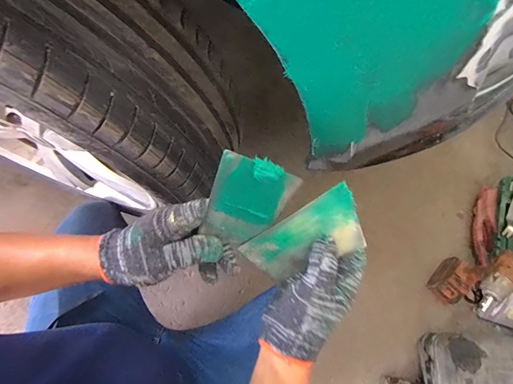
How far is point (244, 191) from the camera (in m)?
0.298
